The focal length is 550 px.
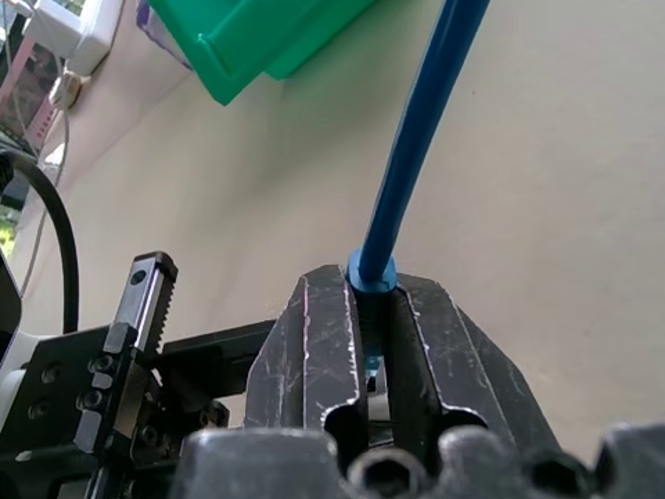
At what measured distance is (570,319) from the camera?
132 millimetres

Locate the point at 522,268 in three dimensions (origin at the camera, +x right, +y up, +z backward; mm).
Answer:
(51, -5, -147)

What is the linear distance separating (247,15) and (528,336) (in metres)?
0.18

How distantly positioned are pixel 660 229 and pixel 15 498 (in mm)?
171

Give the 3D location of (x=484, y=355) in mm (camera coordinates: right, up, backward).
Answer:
(20, -14, -73)

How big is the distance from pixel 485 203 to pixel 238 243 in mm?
133

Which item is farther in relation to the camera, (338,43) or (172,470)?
(338,43)

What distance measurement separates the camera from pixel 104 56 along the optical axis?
0.63m

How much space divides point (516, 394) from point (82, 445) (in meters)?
0.10

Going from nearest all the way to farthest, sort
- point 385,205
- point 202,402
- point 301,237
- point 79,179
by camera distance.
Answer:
point 385,205
point 202,402
point 301,237
point 79,179

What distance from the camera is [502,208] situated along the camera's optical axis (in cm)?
15.9

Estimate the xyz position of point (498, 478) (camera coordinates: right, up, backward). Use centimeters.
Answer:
(1.5, -2.1, -4.9)

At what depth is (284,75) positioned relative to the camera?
0.28 meters

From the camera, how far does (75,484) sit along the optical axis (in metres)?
0.13

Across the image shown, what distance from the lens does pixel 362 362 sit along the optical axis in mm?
70

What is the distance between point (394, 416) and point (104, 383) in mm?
83

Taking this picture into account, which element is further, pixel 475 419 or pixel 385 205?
pixel 385 205

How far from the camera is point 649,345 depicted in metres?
0.12

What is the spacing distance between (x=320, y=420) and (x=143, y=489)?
93 millimetres

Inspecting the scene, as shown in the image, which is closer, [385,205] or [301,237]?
[385,205]

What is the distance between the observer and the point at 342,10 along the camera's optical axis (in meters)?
0.25

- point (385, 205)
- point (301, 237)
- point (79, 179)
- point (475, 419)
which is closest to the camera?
point (475, 419)

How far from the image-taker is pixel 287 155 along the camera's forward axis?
0.26 metres
